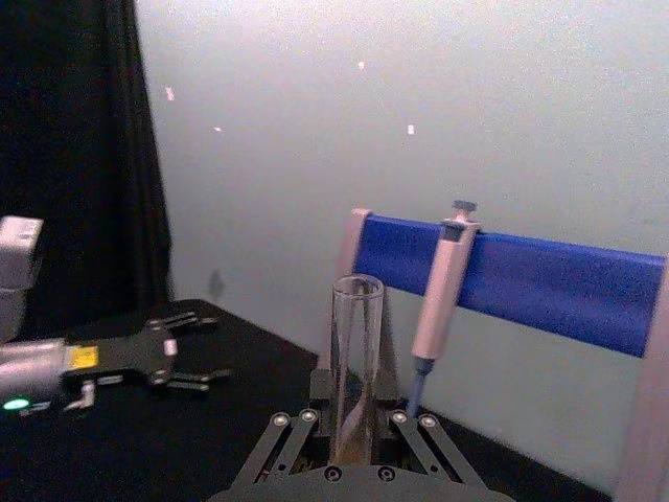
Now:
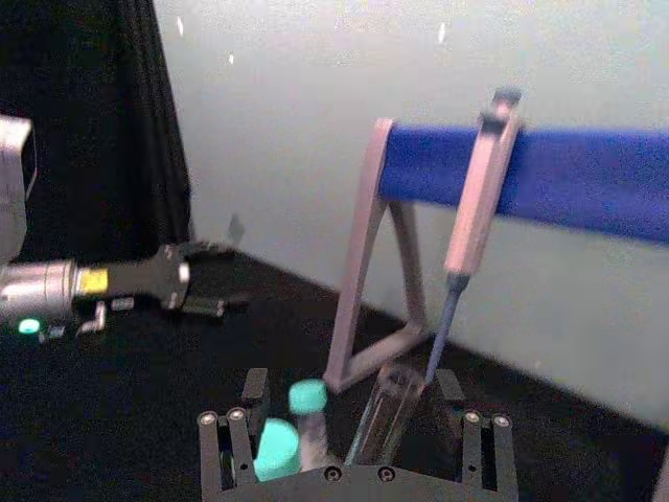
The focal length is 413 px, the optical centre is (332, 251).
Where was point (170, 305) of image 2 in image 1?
[157, 381]
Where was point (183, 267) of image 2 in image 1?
[170, 341]
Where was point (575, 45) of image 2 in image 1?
[523, 154]
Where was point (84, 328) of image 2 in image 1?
[71, 405]
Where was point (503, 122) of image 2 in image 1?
[462, 228]
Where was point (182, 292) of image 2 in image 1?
[168, 367]
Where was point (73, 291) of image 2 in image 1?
[63, 368]
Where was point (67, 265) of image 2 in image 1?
[59, 343]
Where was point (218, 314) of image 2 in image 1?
[203, 388]
